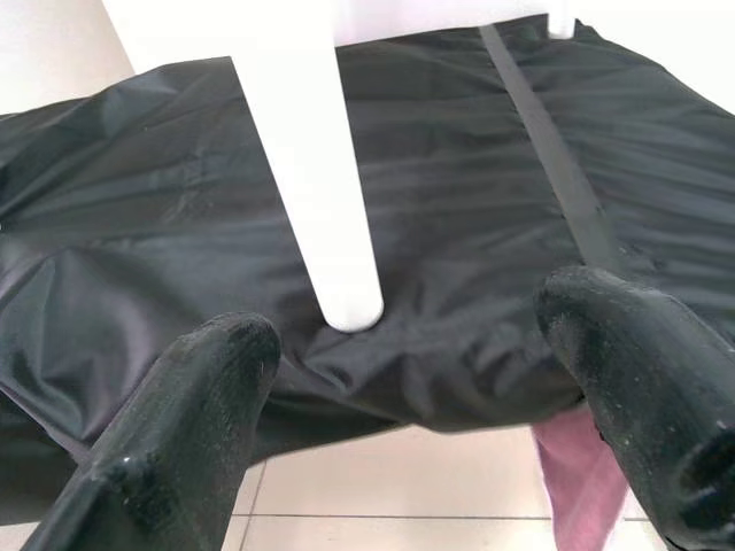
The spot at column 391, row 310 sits 0.19 m from the camera.
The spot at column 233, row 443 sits 0.08 m from the camera.
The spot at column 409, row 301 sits 0.19 m from the camera.
